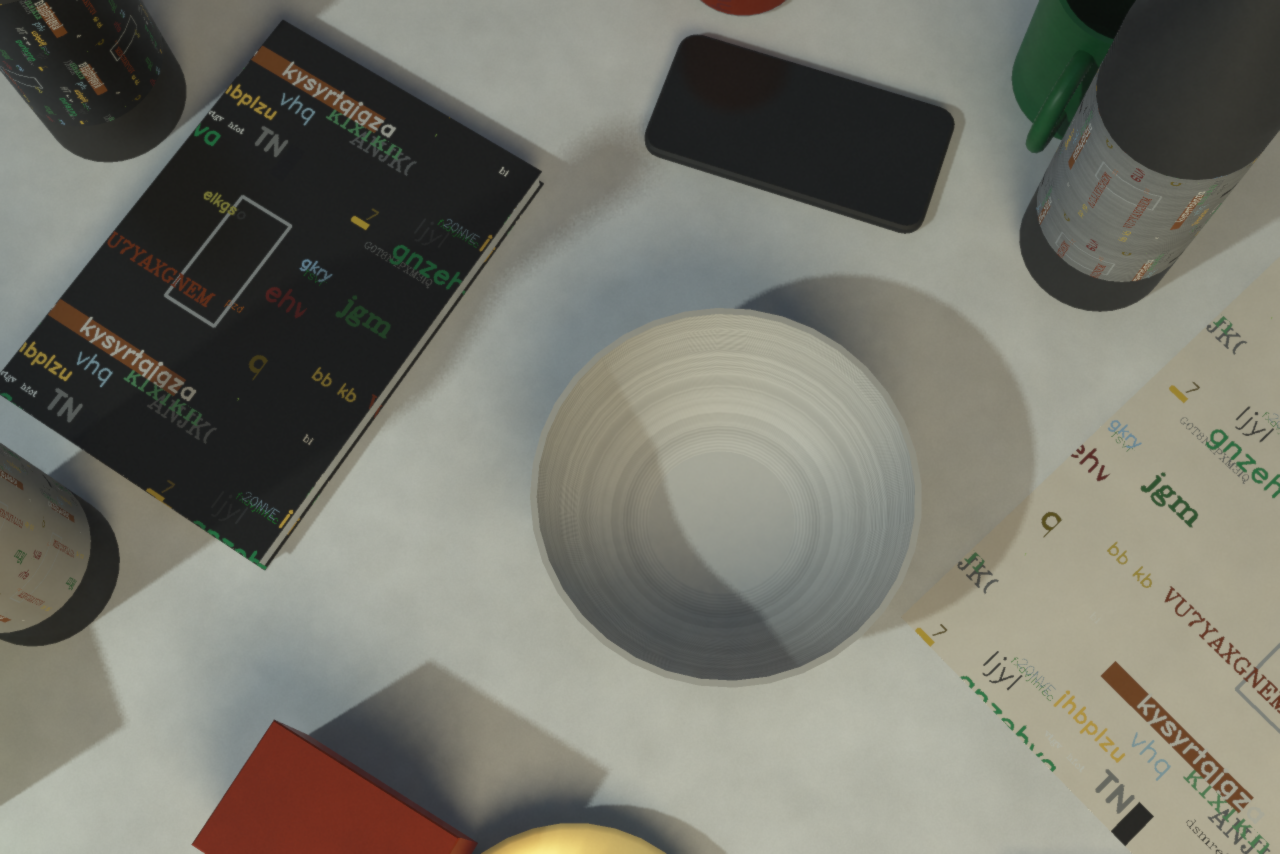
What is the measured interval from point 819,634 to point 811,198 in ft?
0.754

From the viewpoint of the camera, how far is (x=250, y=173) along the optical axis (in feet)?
2.614

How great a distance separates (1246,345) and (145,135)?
1.871 ft

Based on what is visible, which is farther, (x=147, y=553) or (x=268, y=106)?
(x=268, y=106)

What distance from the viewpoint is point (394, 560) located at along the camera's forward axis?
75.2 cm

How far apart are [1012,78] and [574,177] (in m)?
0.237

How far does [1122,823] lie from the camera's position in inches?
27.94

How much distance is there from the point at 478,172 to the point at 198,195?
14.3 cm

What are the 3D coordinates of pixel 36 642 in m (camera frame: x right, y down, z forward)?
(-0.285, 0.102, 0.734)

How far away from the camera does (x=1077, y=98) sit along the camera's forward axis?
2.526 feet

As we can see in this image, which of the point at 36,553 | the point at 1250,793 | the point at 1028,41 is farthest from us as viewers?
the point at 1028,41

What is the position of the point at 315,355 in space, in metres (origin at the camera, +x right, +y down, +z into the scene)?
(-0.160, -0.035, 0.767)

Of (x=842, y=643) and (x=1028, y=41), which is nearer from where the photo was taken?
(x=842, y=643)

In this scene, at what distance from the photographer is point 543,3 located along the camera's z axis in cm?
84.0

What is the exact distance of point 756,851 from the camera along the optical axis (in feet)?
2.328

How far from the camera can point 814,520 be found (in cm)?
74.8

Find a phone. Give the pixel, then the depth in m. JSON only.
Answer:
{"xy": [800, 133], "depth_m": 0.805}

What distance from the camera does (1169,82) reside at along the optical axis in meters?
0.597

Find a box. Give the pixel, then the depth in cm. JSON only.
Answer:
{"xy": [318, 807], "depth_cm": 65.5}
